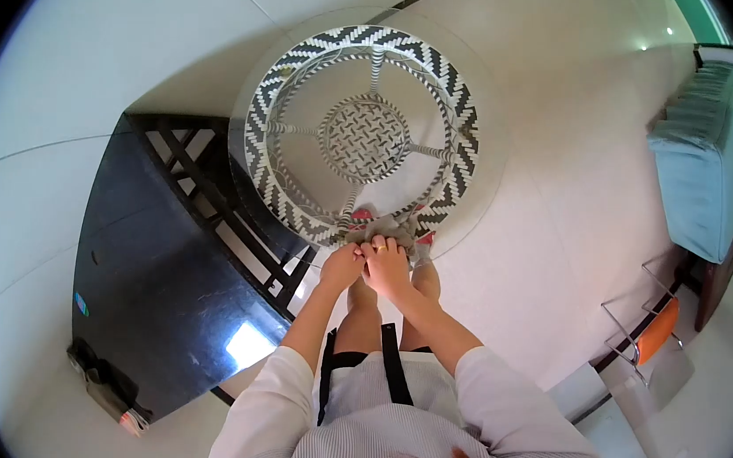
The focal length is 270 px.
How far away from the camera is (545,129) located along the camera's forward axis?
95.4 cm

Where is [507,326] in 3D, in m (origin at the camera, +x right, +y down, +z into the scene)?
(0.785, 0.532, 1.301)

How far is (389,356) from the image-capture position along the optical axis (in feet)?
1.58

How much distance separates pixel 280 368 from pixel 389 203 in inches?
35.04

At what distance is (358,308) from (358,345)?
0.17m

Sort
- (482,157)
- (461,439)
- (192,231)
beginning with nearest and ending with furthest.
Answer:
(461,439) < (192,231) < (482,157)

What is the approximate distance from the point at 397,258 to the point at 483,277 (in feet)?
2.81

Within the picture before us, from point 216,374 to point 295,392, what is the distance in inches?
16.44

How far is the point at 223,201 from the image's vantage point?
1.729ft

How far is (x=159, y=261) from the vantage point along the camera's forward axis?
1.490 ft

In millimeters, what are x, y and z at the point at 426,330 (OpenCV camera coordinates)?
(92, 155, 391)

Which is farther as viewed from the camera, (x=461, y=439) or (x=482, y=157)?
(x=482, y=157)

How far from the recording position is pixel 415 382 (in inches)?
16.42

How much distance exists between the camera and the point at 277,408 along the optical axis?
0.25m

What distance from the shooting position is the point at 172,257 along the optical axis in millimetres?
442

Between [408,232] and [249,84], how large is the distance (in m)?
0.46

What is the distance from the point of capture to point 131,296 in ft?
1.67

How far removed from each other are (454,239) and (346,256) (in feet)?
2.37

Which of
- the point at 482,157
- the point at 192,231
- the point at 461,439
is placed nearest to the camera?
the point at 461,439

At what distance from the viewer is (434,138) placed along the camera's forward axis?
37.43 inches

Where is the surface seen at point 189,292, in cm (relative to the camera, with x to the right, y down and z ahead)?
(-37.1, 12.6, 46.9)
